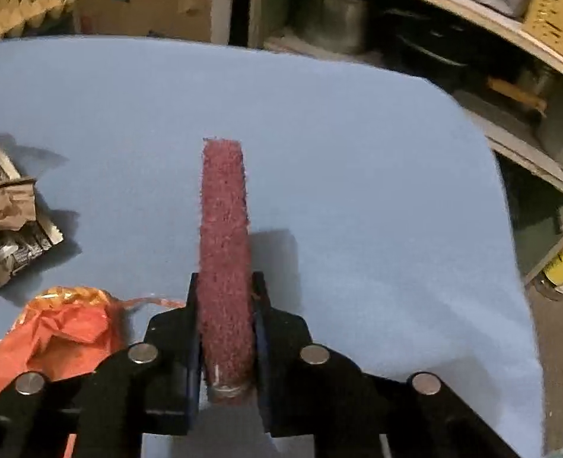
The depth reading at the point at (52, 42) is twenty-eight centimetres.
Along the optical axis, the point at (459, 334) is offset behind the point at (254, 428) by four centimetres.
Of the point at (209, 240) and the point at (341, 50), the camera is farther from the point at (341, 50).
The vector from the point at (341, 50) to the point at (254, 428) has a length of sixty-eight centimetres.
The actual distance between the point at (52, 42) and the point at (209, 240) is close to thirty-three centimetres.
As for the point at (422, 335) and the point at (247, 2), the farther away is the point at (247, 2).
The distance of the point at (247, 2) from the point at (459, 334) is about sixty-three centimetres.
